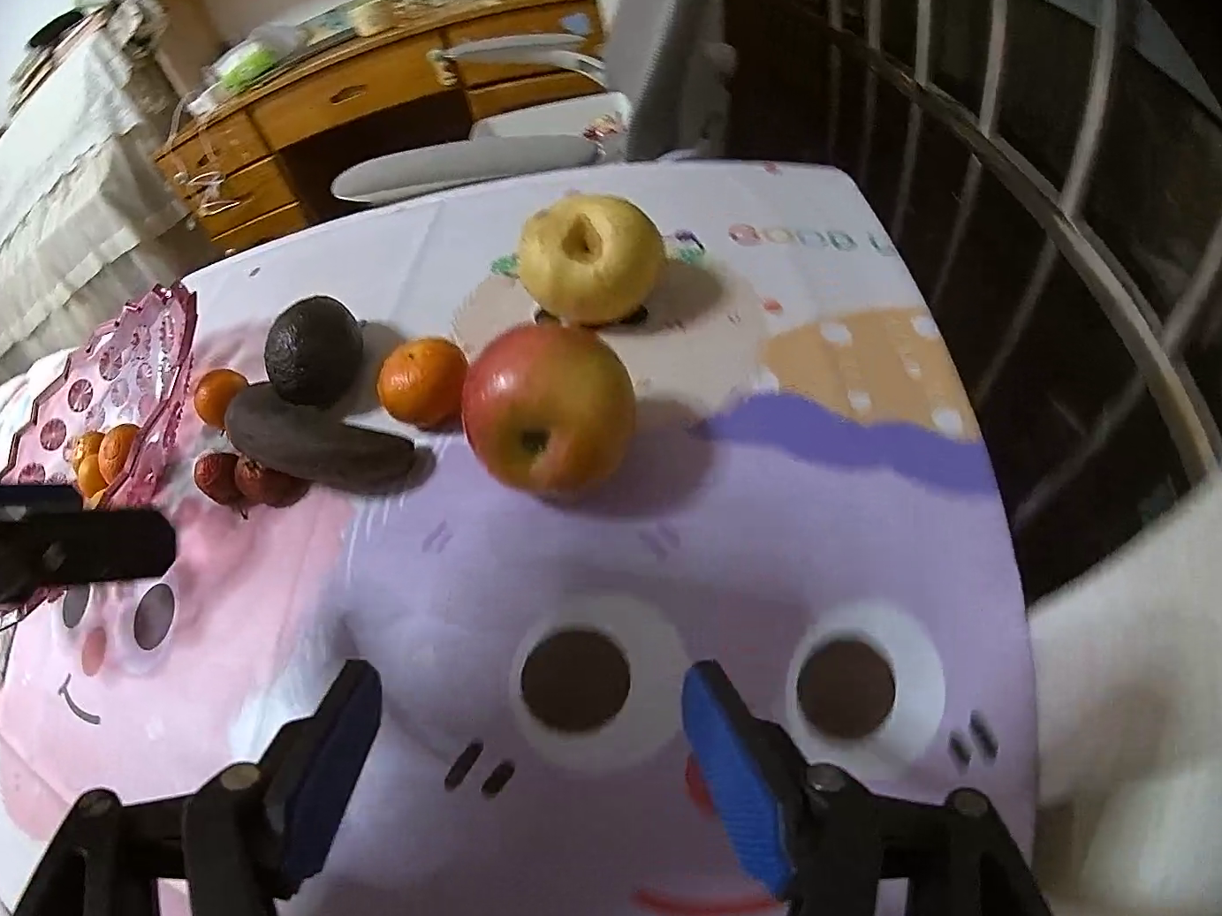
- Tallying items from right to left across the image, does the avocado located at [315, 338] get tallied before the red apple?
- no
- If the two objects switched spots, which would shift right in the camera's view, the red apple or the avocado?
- the avocado
